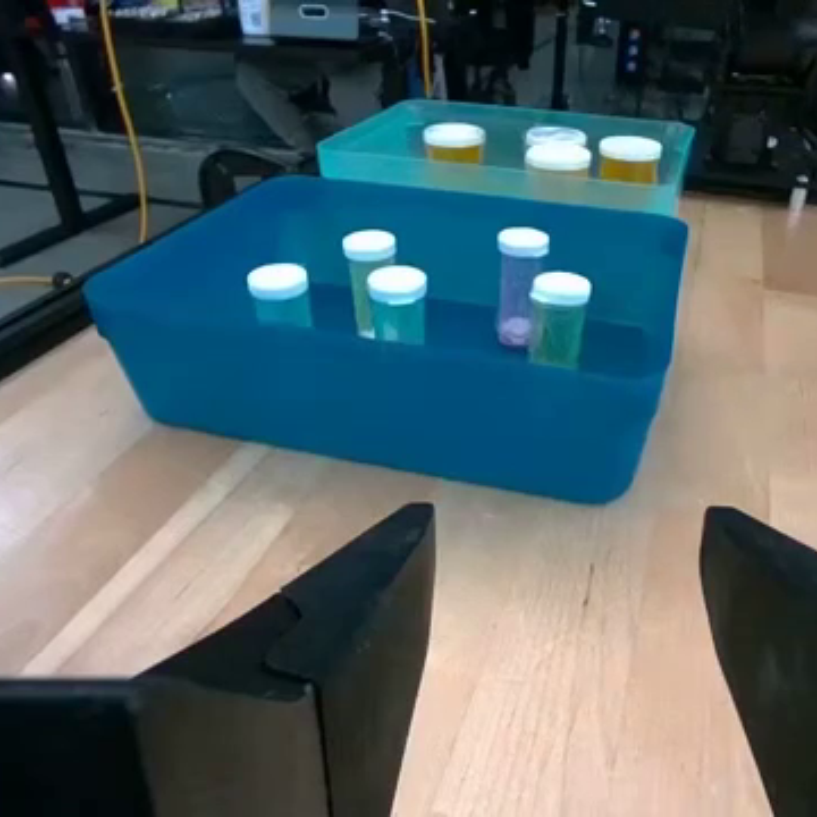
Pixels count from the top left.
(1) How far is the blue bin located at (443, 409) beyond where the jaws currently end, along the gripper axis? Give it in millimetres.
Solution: ~186mm
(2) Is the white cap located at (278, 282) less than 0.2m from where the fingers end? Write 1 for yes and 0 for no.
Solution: 0
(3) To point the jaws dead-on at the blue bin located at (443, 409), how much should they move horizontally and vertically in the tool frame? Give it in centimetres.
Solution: 3.5cm left / 4.5cm down
